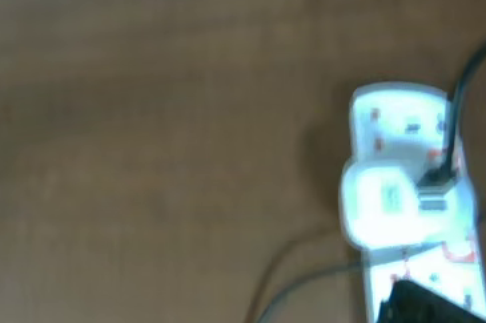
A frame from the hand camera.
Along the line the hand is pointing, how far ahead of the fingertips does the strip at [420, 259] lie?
Approx. 0.13 metres
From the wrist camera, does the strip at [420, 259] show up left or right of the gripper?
Right
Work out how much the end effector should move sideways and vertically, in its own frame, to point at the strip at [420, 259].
Right by 0.14 metres, down by 0.10 metres
